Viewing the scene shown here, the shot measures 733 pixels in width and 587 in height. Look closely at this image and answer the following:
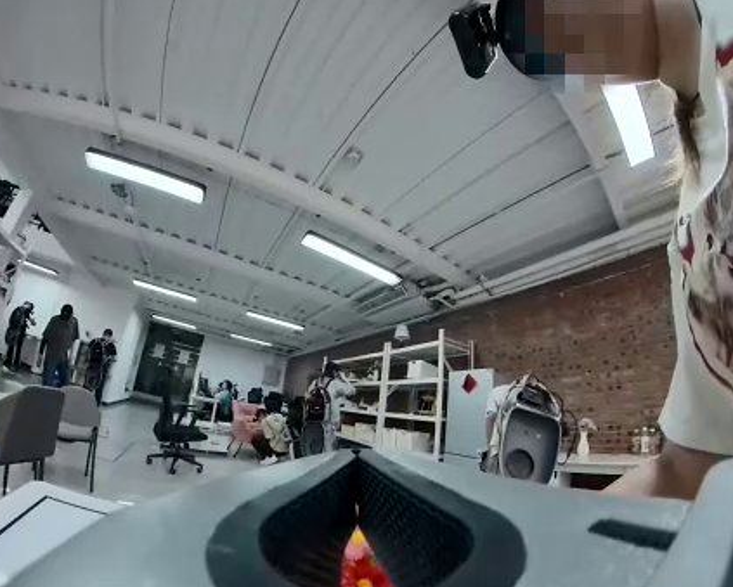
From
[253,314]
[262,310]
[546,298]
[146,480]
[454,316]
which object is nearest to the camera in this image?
[146,480]

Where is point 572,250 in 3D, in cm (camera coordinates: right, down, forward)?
(208.0, -47.7, 229.1)

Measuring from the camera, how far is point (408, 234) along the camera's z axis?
9.861 ft

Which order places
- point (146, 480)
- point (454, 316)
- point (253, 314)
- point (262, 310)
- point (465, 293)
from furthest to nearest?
point (262, 310)
point (253, 314)
point (454, 316)
point (465, 293)
point (146, 480)

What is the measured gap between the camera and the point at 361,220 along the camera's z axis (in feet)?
8.727

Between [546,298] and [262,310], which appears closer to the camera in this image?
[546,298]

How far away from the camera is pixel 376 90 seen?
1581 millimetres

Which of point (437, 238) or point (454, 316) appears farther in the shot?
point (454, 316)

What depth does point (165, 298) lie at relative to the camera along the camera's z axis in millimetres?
4684

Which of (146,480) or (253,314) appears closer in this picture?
(146,480)

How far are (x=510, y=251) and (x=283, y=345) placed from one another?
5.009m

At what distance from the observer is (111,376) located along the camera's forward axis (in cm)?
384.1

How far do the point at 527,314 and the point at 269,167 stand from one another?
3.169 meters

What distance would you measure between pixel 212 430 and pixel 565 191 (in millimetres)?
5251

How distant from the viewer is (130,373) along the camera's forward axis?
418.9cm

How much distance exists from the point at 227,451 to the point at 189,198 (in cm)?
365.8

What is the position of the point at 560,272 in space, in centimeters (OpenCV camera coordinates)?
(212.4, -26.6, 253.8)

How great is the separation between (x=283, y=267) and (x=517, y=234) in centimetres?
323.4

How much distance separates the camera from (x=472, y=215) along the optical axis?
8.478 feet

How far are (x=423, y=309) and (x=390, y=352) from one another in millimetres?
947

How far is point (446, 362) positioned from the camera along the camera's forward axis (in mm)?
2943

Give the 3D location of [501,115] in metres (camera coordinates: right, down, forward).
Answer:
(0.966, -1.290, 1.603)

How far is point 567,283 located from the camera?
2550 millimetres
